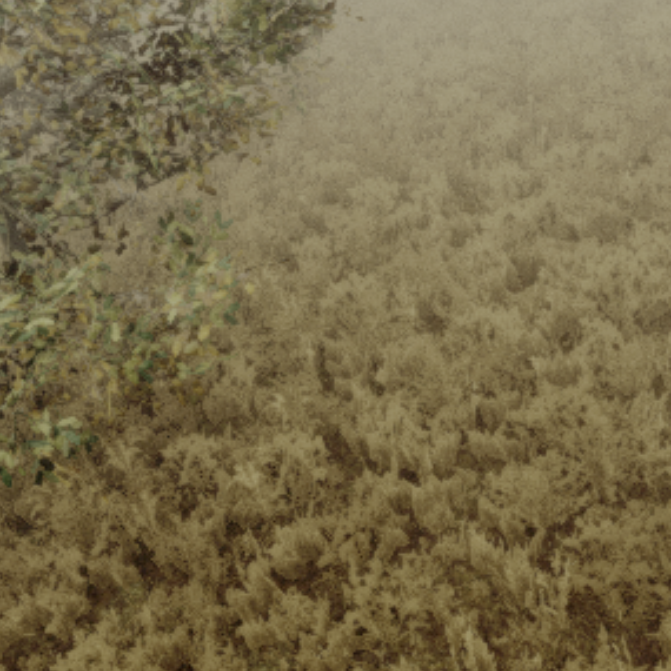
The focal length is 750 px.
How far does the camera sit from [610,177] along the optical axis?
787 cm

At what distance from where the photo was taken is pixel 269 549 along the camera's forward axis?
5.72 m

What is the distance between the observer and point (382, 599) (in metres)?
5.08

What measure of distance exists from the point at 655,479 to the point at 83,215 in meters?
4.77

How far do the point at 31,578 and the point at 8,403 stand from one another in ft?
5.06

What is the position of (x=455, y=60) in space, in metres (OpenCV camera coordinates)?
(1.81, -4.20, 11.04)

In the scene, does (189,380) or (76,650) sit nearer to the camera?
(76,650)

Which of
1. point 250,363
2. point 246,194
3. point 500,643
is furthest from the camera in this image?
point 246,194

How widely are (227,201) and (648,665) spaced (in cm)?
659

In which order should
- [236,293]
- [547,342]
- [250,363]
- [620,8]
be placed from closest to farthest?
1. [547,342]
2. [250,363]
3. [236,293]
4. [620,8]

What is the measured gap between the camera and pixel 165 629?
5776 mm

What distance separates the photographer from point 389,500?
5.91 m

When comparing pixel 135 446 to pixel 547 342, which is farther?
pixel 135 446

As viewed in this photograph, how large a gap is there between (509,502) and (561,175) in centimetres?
405

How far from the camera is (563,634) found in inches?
203

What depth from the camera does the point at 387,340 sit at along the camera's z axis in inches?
281

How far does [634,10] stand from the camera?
1123 cm

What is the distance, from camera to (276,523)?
6.24m

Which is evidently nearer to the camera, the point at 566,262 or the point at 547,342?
the point at 547,342

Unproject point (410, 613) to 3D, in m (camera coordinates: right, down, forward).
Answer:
(0.46, 1.74, 5.39)

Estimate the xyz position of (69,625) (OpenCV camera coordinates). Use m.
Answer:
(-2.01, 2.09, 5.94)

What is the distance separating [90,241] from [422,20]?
732 cm

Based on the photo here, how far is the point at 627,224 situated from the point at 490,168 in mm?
1968
